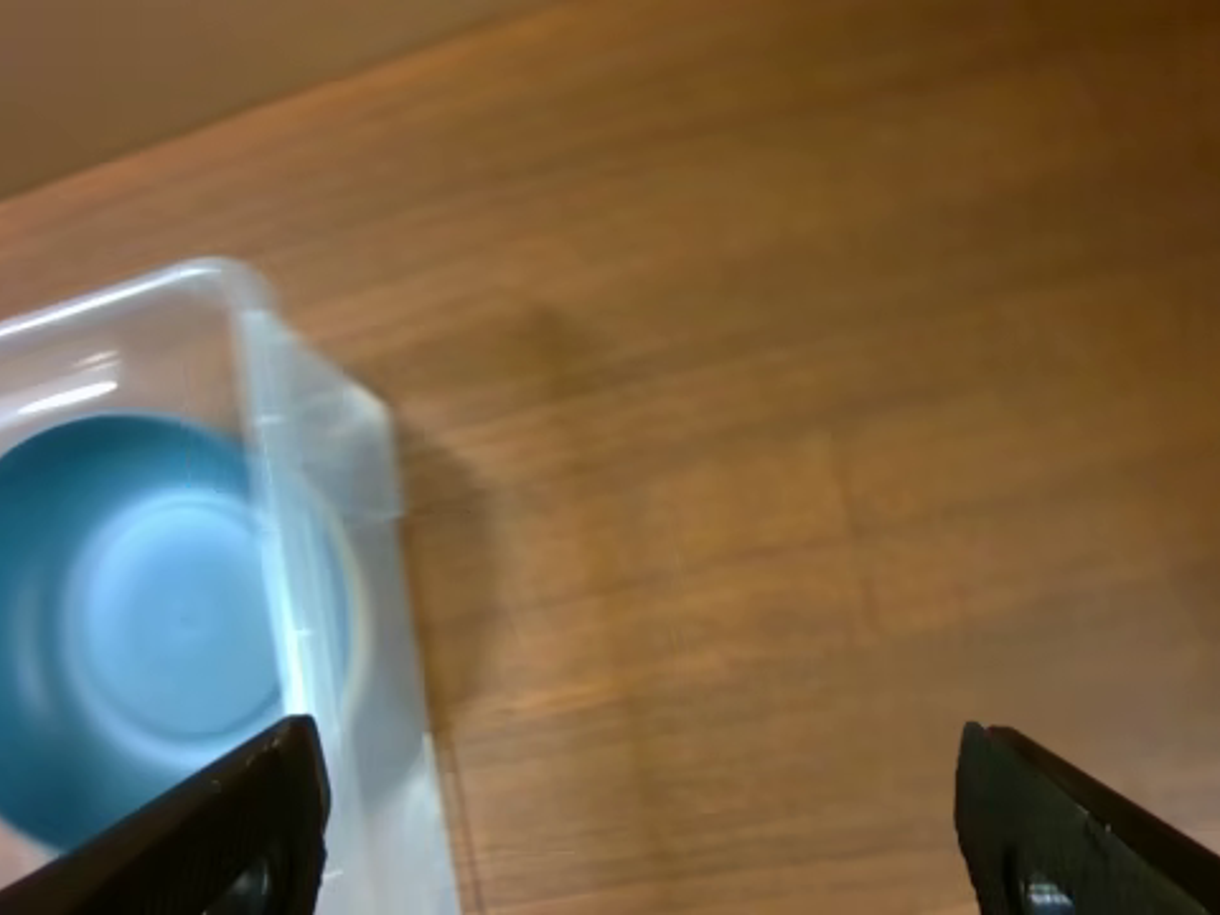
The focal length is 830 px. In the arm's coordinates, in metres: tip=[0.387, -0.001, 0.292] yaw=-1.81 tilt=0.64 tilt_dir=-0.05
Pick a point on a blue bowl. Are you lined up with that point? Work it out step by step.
Blue bowl: at (95, 623)
Spot straight below the gripper: (751, 653)
Gap right in the image ~ -0.327 m
Gap up in the image ~ 0.010 m
Image right, in the arm's axes = (cos(yaw), sin(yaw)) = (cos(-1.81), sin(-1.81)) = (-0.237, -0.972)
Image up, in the arm's axes = (-sin(yaw), cos(yaw)) = (0.972, -0.237)
Move = gap right * image right + gap up * image up = -0.327 * (-0.237, -0.972) + 0.010 * (0.972, -0.237) = (0.087, 0.315) m
Goal = tip + move = (0.387, -0.001) + (0.087, 0.315) = (0.474, 0.314) m
Length of the move = sqrt(0.087**2 + 0.315**2) = 0.327 m
Lined up (within 0.02 m)? 0.327 >= 0.02, so no
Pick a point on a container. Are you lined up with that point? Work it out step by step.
Container: at (174, 344)
Spot straight below the gripper: (751, 653)
Gap right in the image ~ -0.242 m
Gap up in the image ~ 0.129 m
Image right, in the arm's axes = (cos(yaw), sin(yaw)) = (cos(-1.81), sin(-1.81)) = (-0.237, -0.972)
Image up, in the arm's axes = (-sin(yaw), cos(yaw)) = (0.972, -0.237)
Move = gap right * image right + gap up * image up = -0.242 * (-0.237, -0.972) + 0.129 * (0.972, -0.237) = (0.183, 0.205) m
Goal = tip + move = (0.387, -0.001) + (0.183, 0.205) = (0.570, 0.204) m
Length of the move = sqrt(0.183**2 + 0.205**2) = 0.275 m
Lined up (within 0.02 m)? 0.275 >= 0.02, so no
